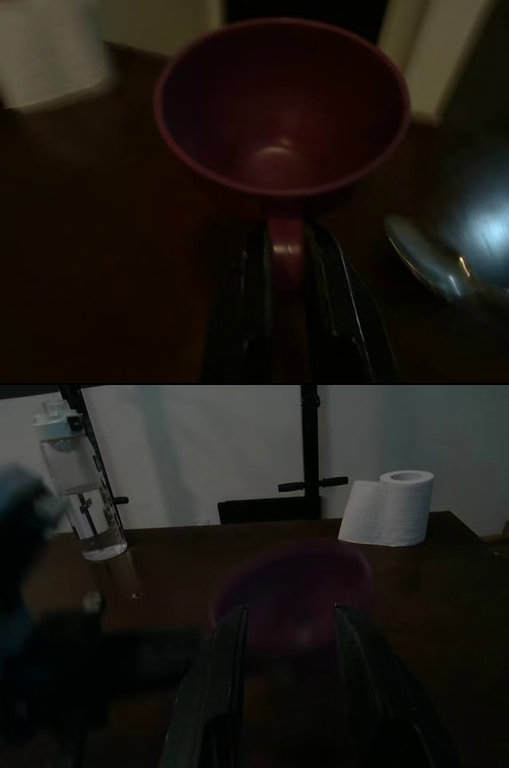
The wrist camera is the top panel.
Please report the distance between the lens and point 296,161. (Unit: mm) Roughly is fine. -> 171
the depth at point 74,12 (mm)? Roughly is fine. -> 309
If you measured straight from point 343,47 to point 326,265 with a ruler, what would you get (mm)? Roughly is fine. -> 91
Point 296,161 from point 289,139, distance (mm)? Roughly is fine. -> 13
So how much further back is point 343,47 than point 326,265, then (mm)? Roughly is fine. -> 47
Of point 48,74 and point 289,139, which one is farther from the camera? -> point 48,74
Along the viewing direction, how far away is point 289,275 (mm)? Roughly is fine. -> 93
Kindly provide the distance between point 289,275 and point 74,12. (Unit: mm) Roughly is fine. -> 345
